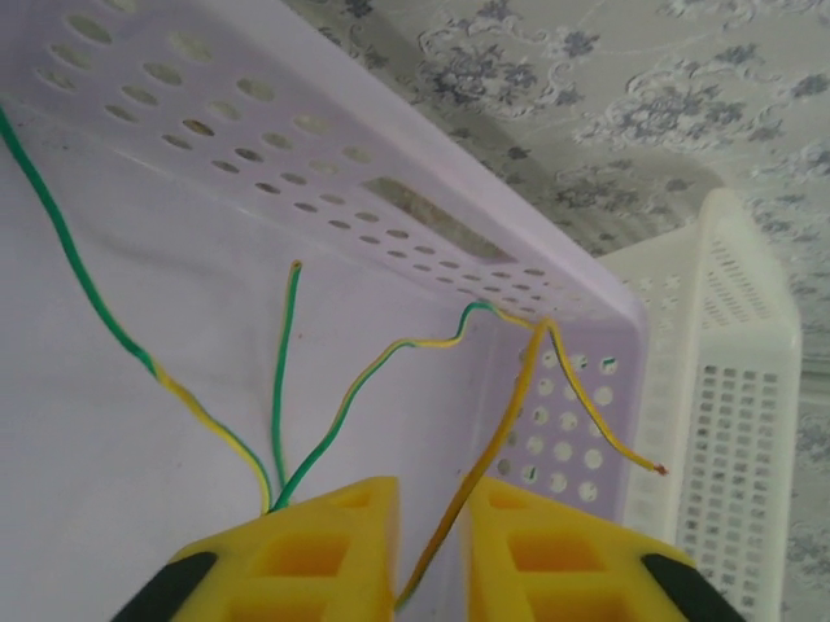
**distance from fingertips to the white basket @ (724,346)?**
0.404 m

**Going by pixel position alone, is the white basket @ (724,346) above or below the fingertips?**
above

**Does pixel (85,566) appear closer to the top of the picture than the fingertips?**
no

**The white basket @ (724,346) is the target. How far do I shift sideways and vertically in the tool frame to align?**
0.243 m to the right, 0.132 m down

